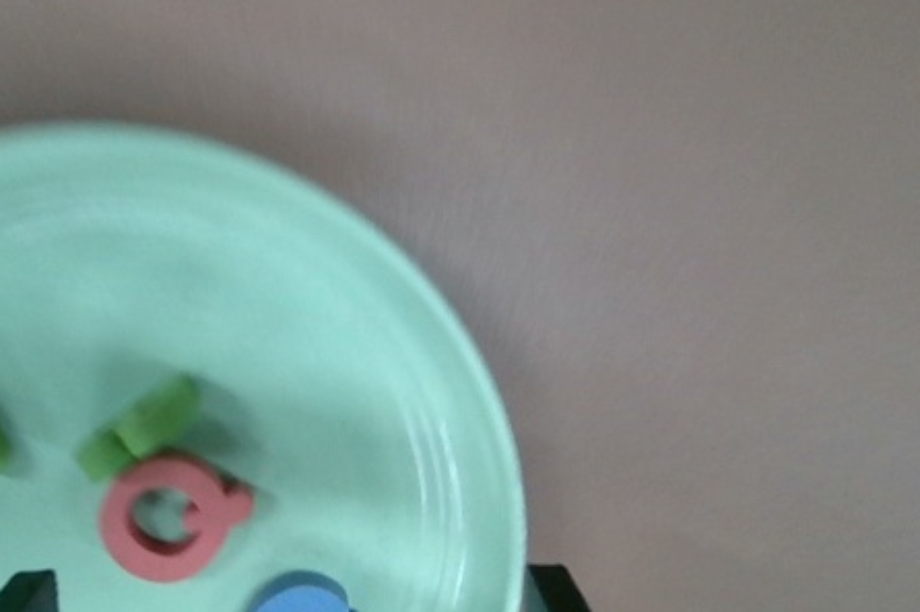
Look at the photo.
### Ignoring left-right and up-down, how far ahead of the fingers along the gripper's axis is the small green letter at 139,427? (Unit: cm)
Around 3.6 cm.

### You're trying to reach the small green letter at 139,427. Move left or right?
Left.

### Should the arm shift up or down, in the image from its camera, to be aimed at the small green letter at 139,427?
Up.

